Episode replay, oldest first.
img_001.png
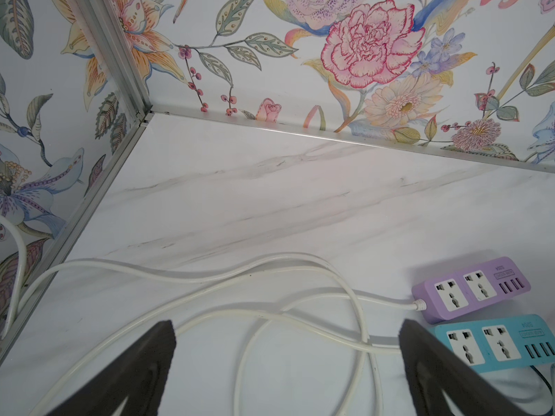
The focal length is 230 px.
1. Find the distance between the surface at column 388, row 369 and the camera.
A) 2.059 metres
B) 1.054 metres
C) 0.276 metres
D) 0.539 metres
C
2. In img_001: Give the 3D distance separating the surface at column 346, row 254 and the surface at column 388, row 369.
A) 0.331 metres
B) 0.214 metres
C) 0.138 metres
C
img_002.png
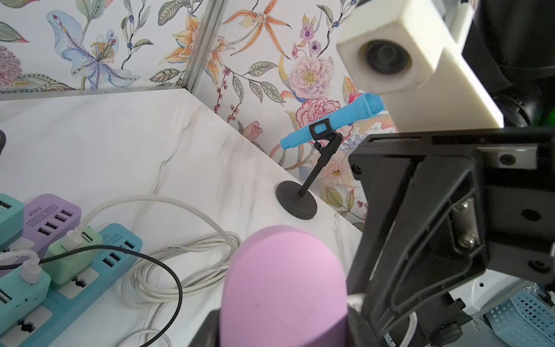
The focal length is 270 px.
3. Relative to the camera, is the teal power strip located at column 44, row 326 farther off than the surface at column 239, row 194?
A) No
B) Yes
A
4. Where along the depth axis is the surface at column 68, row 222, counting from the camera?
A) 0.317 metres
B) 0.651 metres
A
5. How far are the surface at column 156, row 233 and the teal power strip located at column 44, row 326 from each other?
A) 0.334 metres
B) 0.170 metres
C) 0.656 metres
B
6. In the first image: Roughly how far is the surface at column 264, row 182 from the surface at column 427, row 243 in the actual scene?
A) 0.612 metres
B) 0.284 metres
B
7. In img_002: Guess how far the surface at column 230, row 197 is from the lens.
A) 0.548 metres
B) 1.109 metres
A
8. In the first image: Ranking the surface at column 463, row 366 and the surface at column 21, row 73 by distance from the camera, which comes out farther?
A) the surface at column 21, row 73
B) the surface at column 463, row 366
A
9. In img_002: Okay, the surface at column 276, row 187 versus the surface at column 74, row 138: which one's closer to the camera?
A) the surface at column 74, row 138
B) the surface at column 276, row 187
A
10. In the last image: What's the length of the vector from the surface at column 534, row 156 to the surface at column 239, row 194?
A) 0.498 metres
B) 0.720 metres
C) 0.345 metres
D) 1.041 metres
A
